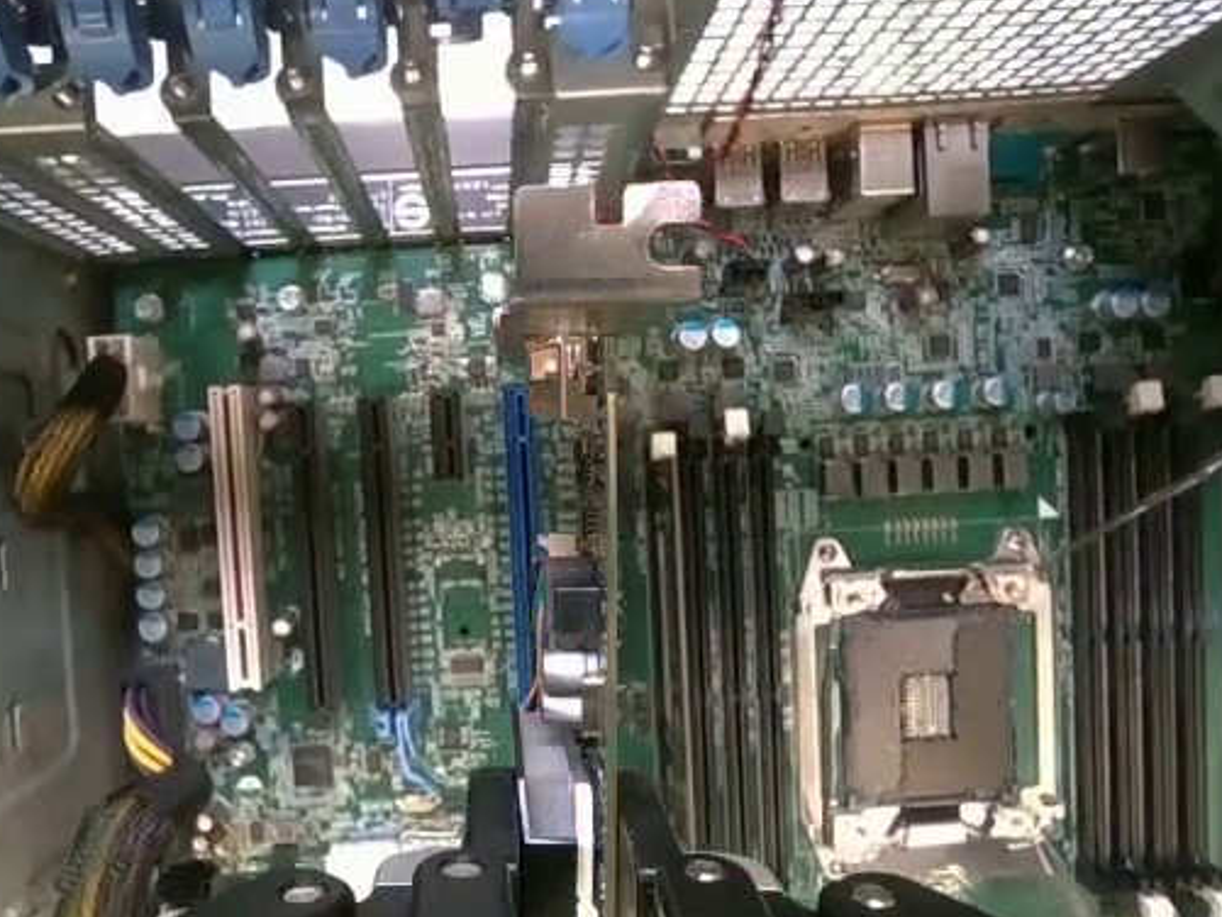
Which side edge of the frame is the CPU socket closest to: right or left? right
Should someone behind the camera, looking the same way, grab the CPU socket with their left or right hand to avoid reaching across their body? right
